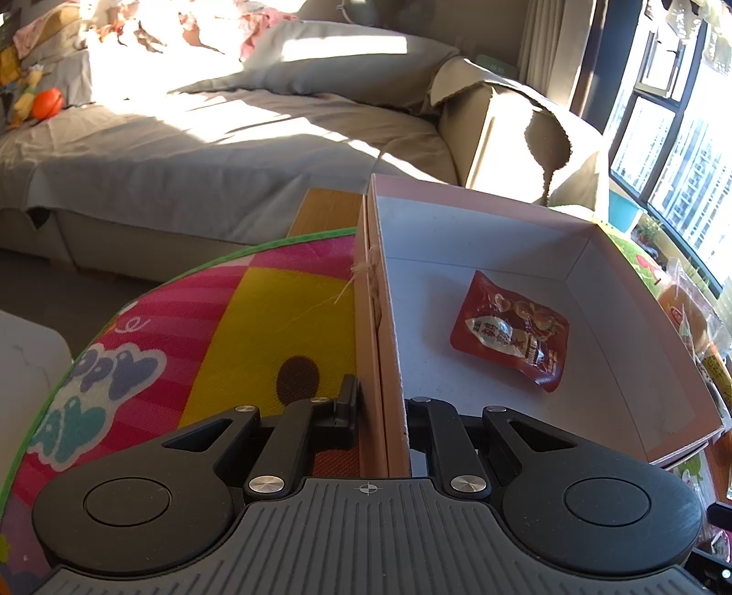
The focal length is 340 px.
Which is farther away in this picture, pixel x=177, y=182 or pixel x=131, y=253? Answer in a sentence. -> Pixel x=131, y=253 is the more distant one.
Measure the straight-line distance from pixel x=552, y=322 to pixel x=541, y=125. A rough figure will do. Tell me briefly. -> Around 0.46m, point to point.
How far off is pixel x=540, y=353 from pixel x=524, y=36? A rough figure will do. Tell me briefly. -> About 1.17m.
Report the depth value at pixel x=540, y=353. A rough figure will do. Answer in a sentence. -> I'd estimate 0.19m.
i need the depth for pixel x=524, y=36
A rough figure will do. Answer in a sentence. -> Pixel x=524, y=36 sits about 0.79m away.
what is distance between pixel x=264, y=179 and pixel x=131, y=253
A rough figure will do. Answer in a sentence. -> The distance is about 0.44m.
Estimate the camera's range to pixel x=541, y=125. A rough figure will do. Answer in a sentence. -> It's roughly 0.48m from the lens.
